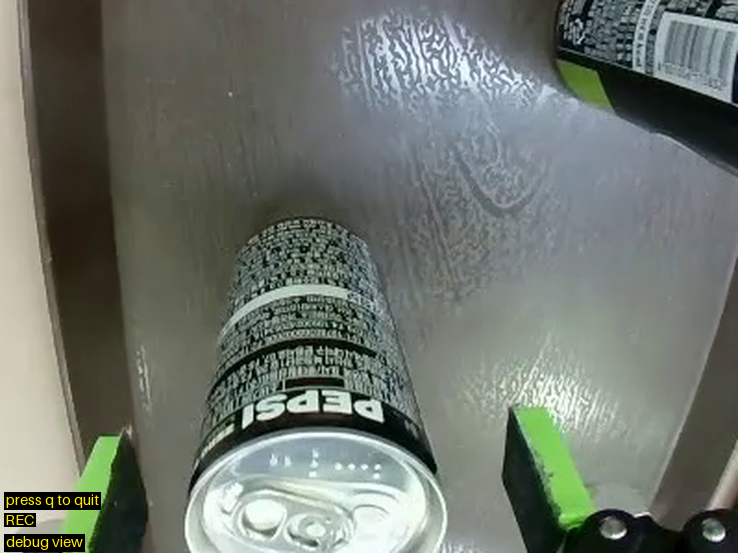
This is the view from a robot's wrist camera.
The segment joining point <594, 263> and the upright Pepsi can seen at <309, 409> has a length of 163 mm.
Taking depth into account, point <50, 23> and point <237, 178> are 79 mm apart.
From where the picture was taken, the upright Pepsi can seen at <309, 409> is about 124 mm away.
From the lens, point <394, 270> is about 240 mm away.
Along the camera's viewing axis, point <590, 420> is 287 mm out.
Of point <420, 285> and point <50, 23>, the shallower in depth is point <50, 23>.
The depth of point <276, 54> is 202 mm.
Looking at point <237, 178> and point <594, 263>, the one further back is point <594, 263>.
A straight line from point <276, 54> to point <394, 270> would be 87 mm long.
